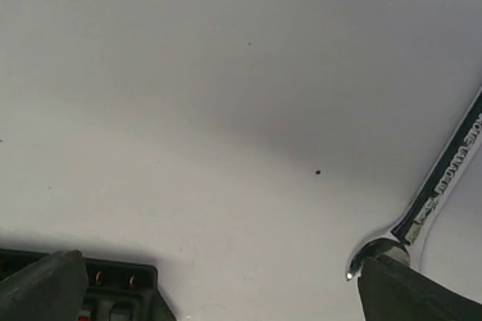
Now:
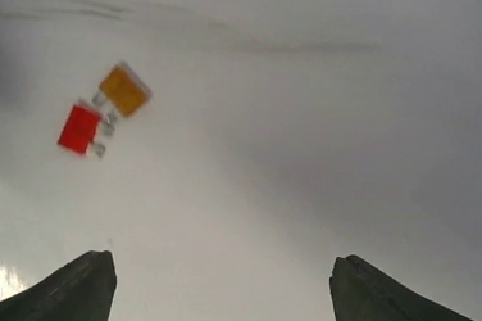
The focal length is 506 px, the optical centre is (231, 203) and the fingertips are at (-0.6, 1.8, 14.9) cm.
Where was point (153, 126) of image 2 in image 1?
[4, 30]
